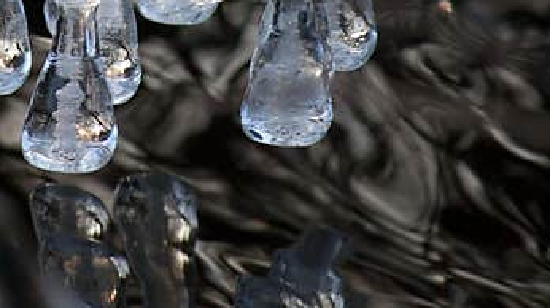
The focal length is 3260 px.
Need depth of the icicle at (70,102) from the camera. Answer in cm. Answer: 73.0 cm
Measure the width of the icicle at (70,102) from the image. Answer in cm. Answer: 1.8 cm
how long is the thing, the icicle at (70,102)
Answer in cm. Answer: 3.8 cm
